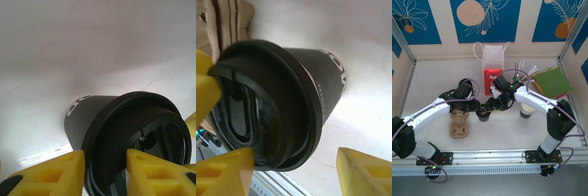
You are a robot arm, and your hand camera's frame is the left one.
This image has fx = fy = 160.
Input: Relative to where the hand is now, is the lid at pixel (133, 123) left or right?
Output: I'd say right.
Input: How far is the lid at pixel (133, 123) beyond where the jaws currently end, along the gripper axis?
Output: It's 8 mm.
